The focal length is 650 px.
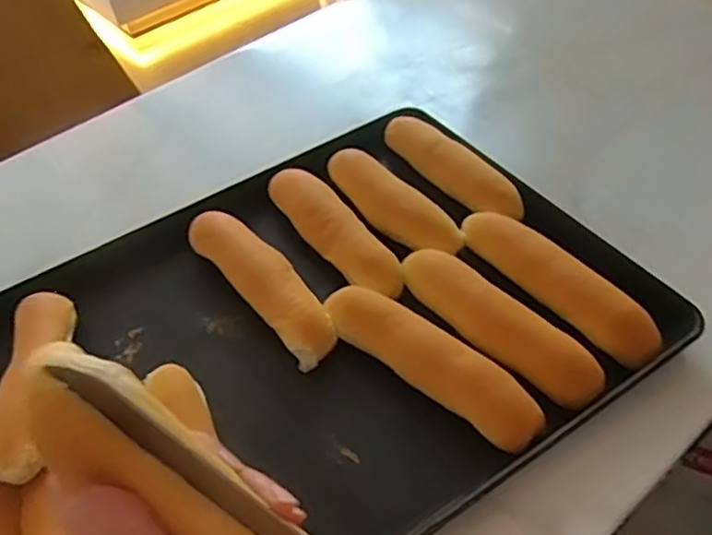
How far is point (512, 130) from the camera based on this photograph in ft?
4.59

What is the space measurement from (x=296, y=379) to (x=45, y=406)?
30.3 cm

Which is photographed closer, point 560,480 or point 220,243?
point 560,480

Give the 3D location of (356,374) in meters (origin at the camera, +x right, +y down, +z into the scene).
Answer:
(0.000, 0.084, 0.515)

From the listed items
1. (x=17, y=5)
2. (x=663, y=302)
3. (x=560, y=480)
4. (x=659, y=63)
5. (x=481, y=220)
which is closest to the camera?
(x=560, y=480)

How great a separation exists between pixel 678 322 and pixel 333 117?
0.60 meters

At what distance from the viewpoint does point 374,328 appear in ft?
1.68

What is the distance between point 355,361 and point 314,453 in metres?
0.08

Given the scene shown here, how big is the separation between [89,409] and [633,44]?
113.2 centimetres

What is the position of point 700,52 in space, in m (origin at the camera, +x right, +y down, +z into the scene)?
(0.537, -0.335, 1.016)

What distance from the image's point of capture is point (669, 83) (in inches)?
42.59

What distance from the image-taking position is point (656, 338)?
1.620 ft

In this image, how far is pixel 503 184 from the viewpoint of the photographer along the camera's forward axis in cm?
60.6

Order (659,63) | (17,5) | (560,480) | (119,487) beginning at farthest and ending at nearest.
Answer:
(659,63) → (17,5) → (560,480) → (119,487)

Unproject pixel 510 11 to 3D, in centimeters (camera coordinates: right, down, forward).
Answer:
(30.0, -49.7, 126.6)

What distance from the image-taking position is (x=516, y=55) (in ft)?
4.29

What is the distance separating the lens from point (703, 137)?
1097 millimetres

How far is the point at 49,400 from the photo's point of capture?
0.23 m

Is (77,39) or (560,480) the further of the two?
(77,39)

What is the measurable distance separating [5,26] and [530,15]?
2.956 ft

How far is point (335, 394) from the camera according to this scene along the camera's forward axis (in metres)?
0.51

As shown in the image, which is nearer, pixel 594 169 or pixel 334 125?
pixel 334 125

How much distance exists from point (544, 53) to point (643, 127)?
9.48 inches
